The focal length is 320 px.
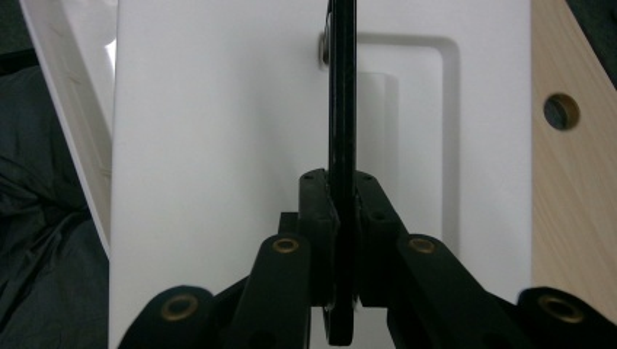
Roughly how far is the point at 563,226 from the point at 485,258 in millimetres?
277

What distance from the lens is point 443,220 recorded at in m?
0.169

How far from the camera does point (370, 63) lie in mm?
167

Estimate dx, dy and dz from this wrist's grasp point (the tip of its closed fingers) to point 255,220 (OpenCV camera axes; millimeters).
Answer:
(-36, 17, 52)

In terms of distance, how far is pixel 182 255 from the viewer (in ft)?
0.533

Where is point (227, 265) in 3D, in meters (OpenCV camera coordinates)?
(-0.042, 0.047, 0.164)

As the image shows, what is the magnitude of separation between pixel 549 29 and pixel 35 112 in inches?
24.41

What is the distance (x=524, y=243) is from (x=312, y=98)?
0.453 ft

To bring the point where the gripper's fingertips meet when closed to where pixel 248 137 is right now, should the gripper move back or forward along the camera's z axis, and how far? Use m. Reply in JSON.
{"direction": "forward", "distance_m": 0.052}

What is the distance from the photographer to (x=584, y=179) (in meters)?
0.370

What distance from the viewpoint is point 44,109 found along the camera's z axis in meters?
0.359

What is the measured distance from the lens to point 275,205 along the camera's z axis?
0.165 m

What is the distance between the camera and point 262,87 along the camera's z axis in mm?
165

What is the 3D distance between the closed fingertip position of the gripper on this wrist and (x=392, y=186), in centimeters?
6.6

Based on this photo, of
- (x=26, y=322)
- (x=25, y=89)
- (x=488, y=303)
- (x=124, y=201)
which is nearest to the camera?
(x=488, y=303)

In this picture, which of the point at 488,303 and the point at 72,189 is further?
the point at 72,189

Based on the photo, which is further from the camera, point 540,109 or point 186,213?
point 540,109

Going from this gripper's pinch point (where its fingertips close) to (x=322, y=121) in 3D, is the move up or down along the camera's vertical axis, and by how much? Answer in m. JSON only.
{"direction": "up", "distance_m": 0.034}

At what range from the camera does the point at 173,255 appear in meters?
0.162

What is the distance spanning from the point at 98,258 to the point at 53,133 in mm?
152

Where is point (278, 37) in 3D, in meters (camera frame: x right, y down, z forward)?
(-0.015, -0.072, 0.166)

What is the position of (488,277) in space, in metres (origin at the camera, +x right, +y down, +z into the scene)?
(0.096, 0.055, 0.168)

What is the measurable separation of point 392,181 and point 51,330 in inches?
14.87

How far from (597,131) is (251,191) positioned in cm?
44.0

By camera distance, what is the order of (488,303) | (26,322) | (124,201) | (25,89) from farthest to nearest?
(25,89) → (26,322) → (124,201) → (488,303)

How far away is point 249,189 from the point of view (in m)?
0.165

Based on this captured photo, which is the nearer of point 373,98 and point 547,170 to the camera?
point 373,98
